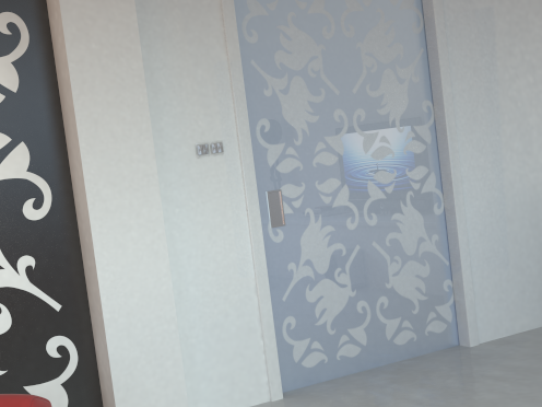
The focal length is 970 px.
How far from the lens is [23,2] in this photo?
16.3ft

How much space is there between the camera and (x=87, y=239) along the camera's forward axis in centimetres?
497

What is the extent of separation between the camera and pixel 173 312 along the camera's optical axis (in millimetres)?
5133

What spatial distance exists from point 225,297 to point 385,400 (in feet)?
3.50

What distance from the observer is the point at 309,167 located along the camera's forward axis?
5897 mm

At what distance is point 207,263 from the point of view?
545cm

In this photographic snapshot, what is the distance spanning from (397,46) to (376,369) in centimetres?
206

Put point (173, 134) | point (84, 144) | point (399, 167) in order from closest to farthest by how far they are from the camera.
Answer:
point (84, 144) < point (173, 134) < point (399, 167)

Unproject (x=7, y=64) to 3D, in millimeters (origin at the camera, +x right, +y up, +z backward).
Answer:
(-1331, 702, -4916)

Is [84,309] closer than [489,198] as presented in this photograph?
Yes

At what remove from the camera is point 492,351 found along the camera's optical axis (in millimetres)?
6171

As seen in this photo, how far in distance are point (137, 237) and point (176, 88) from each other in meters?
0.90

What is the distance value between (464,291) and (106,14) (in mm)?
2956

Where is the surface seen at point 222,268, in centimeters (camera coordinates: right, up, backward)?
(-28, -37, -550)

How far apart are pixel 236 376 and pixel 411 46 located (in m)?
2.41

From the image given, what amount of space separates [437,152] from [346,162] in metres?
0.72

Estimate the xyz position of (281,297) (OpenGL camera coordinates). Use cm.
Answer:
(6, -56, -579)

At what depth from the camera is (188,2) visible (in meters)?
5.41

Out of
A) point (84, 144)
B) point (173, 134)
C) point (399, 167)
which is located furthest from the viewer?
point (399, 167)

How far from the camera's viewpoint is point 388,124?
6188 mm

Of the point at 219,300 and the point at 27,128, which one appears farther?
the point at 219,300

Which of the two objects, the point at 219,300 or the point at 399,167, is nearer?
the point at 219,300

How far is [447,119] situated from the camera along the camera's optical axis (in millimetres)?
6284
